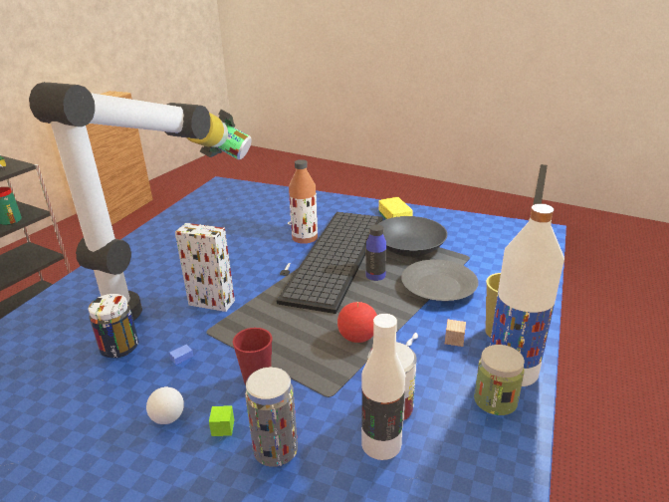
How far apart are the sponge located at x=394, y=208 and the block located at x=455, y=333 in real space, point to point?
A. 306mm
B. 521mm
B.

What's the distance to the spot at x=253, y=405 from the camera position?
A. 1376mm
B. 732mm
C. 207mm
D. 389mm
B.

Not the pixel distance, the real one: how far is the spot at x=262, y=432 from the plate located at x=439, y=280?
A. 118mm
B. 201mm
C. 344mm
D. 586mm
D.

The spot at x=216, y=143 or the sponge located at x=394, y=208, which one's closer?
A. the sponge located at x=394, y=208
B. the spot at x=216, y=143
B.

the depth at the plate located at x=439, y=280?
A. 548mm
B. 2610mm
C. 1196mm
C.

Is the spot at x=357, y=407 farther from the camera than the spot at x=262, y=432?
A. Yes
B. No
A.

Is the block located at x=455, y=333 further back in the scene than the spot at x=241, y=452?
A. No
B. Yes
B.

